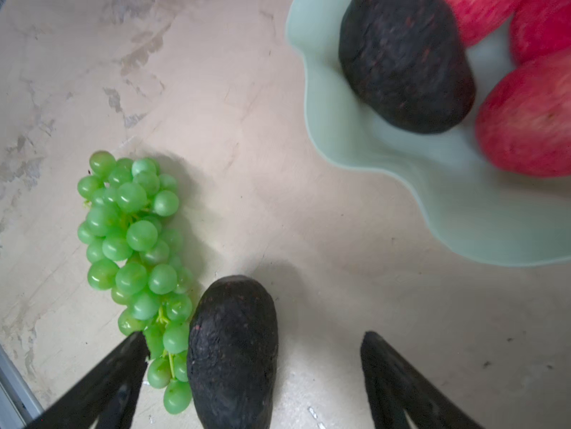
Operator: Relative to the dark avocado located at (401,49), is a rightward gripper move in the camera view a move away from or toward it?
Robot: Toward.
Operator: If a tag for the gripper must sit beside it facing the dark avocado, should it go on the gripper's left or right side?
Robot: Right.
